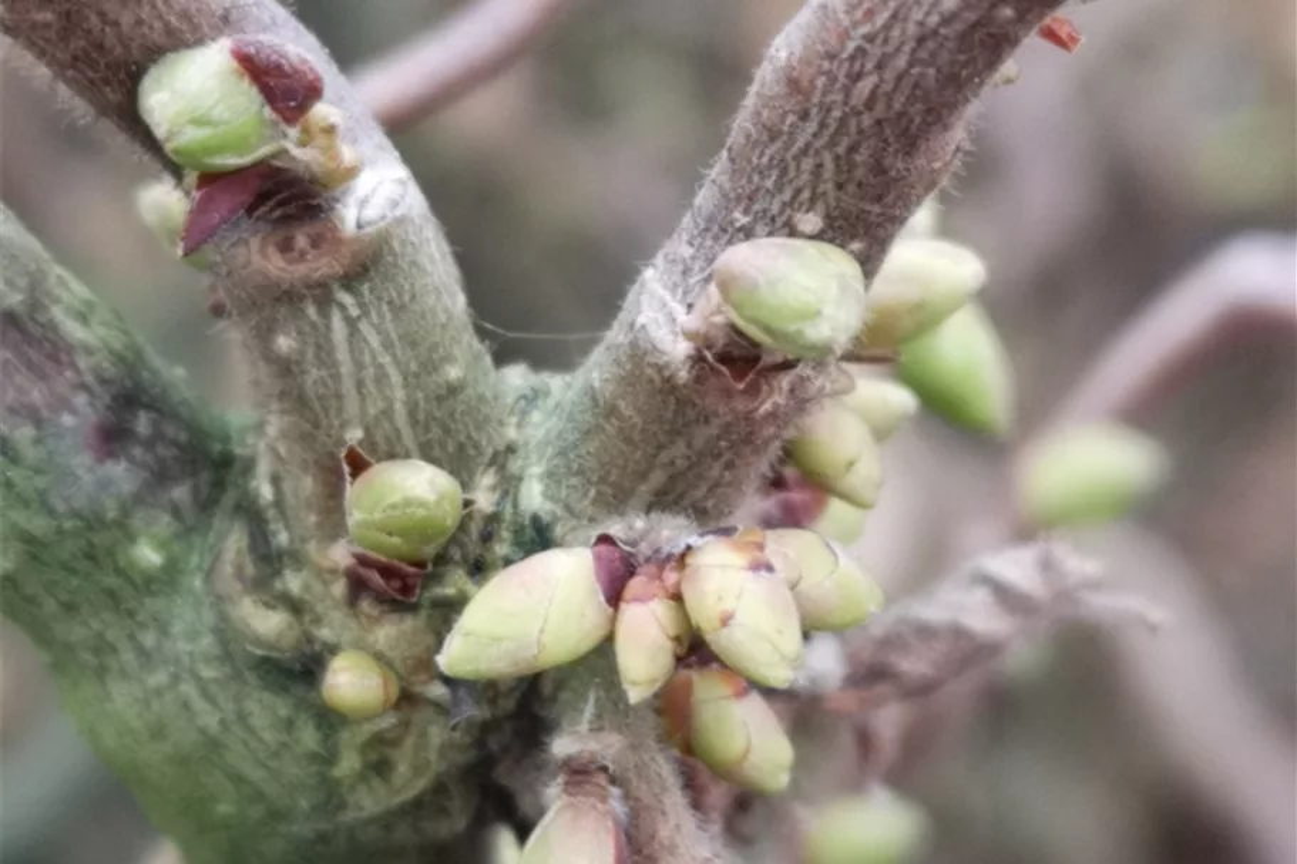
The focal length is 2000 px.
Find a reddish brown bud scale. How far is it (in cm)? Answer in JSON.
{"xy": [279, 76], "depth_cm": 6.2}
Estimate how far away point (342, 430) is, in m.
0.071
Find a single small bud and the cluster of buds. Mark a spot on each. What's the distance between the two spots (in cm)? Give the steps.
Single small bud: at (537, 614), depth ≈ 6.6 cm
Cluster of buds: at (672, 627), depth ≈ 6.7 cm
Offset in the image plane ≈ 0.5 cm
Depth offset = 6.7 - 6.6 = 0.1 cm
Total distance = sqrt(offset in the image plane^2 + depth offset^2) = sqrt(0.5^2 + 0.1^2) = 0.5 cm
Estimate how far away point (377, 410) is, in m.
0.071
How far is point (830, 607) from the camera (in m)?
0.069
